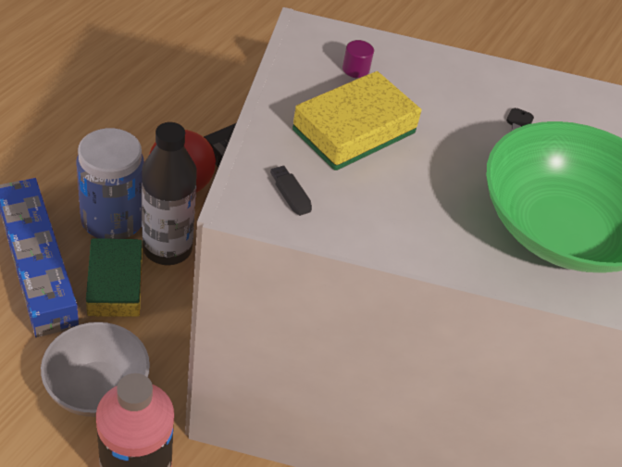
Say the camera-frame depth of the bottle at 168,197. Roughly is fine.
100 centimeters.
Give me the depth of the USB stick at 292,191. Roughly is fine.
73 centimeters.
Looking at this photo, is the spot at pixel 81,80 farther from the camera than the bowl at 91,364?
Yes.
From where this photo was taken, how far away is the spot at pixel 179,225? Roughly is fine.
103 centimeters.
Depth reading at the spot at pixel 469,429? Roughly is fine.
82 centimeters.
